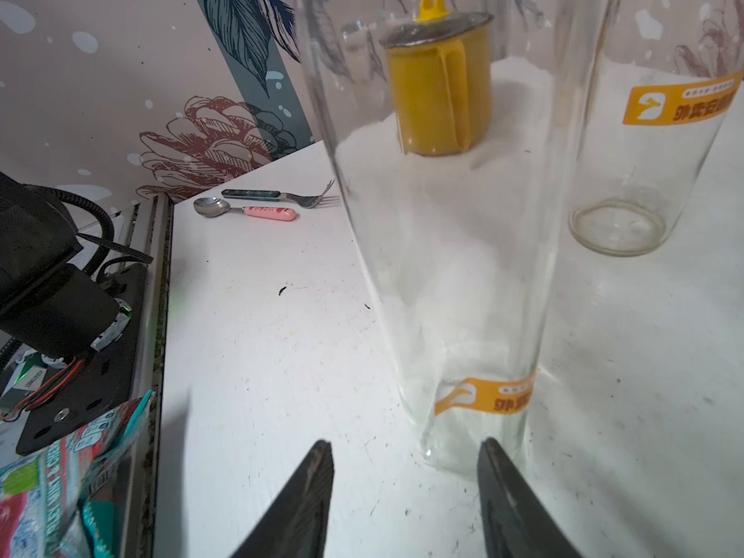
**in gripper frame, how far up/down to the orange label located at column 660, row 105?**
up by 0.089 meters

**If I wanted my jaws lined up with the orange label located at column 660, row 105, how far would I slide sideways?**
right by 0.138 meters

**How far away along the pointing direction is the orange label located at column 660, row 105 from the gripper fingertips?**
0.130 meters

